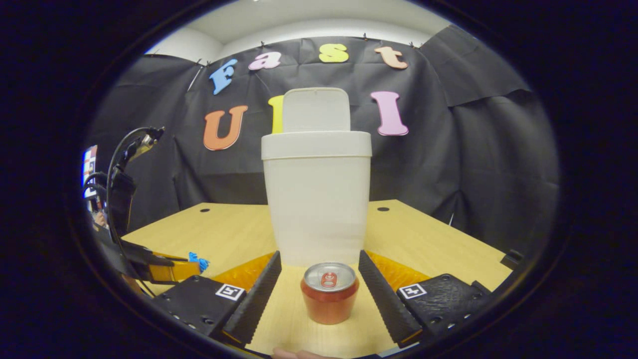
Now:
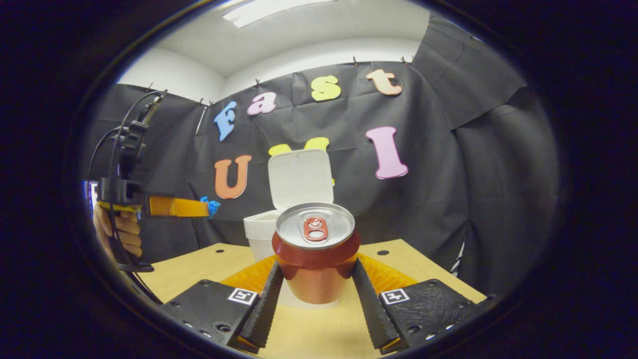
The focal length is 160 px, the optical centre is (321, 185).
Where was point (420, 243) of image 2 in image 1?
[415, 205]
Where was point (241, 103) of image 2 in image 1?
[242, 61]
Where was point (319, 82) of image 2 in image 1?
[327, 47]
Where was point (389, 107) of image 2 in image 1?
[393, 77]
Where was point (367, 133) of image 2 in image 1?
[371, 94]
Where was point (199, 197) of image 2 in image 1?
[184, 151]
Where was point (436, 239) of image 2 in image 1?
[430, 203]
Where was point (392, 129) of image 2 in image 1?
[395, 95]
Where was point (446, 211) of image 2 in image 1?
[439, 176]
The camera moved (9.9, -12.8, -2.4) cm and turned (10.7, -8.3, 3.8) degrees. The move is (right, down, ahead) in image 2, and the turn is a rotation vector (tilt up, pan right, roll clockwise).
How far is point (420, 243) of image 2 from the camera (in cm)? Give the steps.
In image 1: (415, 205)
Lens distortion: too large to triangulate
Estimated depth ≈ 65.5 cm
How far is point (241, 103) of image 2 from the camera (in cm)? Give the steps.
In image 1: (242, 61)
Lens distortion: too large to triangulate
Estimated depth ≈ 96.3 cm
